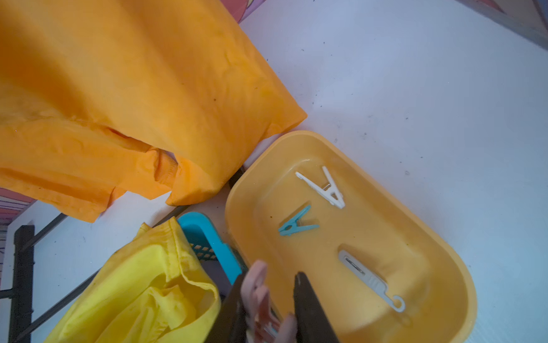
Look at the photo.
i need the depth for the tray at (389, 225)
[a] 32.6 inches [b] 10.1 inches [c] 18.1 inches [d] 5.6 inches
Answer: [b]
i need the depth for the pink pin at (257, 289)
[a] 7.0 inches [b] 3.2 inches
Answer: [b]
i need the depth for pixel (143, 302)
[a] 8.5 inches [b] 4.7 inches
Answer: [a]
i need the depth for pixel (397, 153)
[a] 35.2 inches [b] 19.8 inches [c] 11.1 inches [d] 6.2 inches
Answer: [c]
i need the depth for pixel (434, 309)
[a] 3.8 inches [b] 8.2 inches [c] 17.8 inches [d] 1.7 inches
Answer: [b]
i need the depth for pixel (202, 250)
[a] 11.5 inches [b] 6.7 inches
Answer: [a]
